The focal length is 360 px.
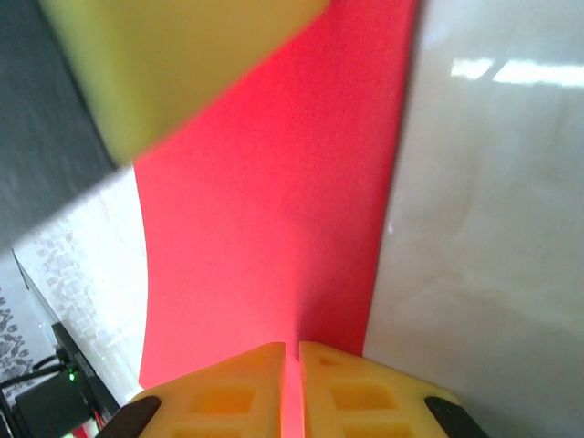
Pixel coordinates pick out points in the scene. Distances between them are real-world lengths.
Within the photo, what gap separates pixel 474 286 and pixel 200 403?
2.10 inches

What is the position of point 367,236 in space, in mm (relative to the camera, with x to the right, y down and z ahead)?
(14, 3, 68)

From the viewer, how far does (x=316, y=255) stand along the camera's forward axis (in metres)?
0.080

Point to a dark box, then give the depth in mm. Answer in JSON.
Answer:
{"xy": [55, 391], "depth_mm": 367}

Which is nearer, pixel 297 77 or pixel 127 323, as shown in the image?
pixel 297 77

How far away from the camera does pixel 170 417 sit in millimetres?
57

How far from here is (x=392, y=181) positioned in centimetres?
6.0

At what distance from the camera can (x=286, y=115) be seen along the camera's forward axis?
72 millimetres

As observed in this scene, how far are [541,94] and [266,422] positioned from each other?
5.9 centimetres

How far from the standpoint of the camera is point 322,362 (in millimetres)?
77

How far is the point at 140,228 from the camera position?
146 millimetres

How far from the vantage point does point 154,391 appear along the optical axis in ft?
0.215

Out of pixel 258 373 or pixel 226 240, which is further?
pixel 226 240

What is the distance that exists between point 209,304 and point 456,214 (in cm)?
9.3

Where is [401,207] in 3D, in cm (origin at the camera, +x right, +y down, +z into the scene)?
(1.8, -0.3, 6.0)

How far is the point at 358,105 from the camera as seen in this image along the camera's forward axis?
61 mm

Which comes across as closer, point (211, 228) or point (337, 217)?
point (337, 217)

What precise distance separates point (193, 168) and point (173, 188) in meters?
0.016
